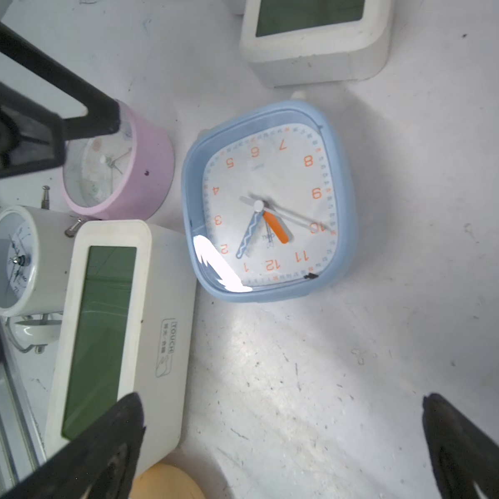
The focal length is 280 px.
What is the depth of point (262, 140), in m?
0.152
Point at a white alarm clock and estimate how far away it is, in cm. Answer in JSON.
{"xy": [305, 42], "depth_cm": 16.1}
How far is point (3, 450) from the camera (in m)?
0.245
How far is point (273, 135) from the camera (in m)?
0.149
